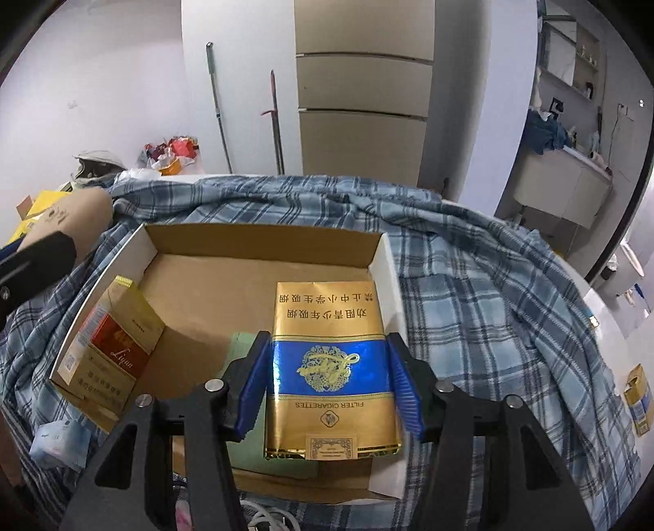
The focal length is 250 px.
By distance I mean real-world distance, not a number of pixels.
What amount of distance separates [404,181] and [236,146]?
1.165m

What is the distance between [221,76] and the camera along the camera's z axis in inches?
44.12

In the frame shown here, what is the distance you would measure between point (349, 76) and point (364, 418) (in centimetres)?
102.8

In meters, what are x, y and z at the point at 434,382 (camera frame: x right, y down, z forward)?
(0.039, 0.039, 0.078)

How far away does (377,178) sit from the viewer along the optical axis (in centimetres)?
104.0

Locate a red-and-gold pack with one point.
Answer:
[110,351]

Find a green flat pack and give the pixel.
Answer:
(241, 355)

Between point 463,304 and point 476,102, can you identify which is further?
point 476,102

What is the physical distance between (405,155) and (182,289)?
1.003 metres

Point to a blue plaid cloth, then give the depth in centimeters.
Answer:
[470,286], 20.6 centimeters

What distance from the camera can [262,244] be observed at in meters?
0.212

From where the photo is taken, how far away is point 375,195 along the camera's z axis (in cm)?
29.3

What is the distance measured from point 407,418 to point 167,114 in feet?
11.266

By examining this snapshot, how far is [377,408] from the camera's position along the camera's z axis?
9.1 cm

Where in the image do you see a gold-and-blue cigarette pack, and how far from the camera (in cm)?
(327, 327), 11.3 cm

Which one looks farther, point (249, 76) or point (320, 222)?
point (249, 76)

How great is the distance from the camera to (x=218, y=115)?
1325mm

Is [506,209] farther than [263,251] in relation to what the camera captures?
Yes

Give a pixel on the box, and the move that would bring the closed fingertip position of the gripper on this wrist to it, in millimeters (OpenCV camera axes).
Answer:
(262, 241), offset (-56, -63, 82)

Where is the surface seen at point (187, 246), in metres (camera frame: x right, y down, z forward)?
(-0.136, -0.026, 0.220)

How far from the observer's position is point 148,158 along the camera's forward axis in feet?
6.734

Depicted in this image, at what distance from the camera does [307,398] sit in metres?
0.093
